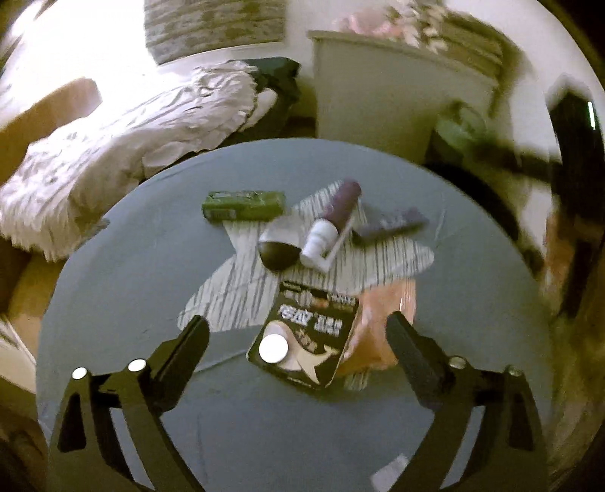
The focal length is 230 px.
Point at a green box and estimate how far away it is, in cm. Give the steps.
Location: (244, 205)
Opposite edges: (243, 190), (243, 221)
Span in pixels = 221 - 190 = 31 px
Physical span ≈ 3.1 cm
Distance = focal length × physical span / span in pixels = 230 × 3.1 / 31 = 23.0 cm
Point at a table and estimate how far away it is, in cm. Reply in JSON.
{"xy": [114, 303], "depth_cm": 15.8}
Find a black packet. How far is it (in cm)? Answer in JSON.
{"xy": [308, 341], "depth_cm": 13.8}
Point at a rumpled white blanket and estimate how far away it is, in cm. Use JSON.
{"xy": [125, 140], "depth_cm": 36.6}
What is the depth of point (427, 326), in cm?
15.6
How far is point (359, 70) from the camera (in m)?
0.472
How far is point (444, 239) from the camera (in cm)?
21.3
